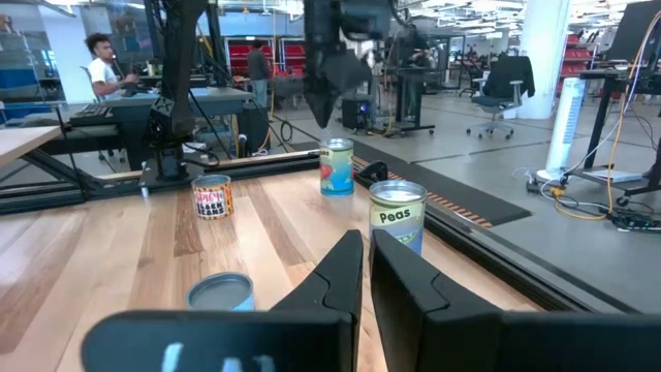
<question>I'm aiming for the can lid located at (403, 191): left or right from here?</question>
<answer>From what I can see, right.</answer>
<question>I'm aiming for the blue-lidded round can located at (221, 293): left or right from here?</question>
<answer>From what I can see, left.</answer>
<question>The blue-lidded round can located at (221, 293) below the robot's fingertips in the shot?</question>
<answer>Yes.</answer>
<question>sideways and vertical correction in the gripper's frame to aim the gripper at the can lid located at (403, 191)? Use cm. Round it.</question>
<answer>The sideways and vertical offset from the gripper's axis to the can lid located at (403, 191) is 7 cm to the right and 9 cm down.</answer>
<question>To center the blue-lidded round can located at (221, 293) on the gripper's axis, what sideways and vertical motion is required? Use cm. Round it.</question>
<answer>It's 13 cm to the left and 17 cm down.</answer>
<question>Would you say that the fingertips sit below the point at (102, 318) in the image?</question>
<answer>No.</answer>
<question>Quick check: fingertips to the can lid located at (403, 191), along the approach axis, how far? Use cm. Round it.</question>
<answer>Looks like 27 cm.</answer>
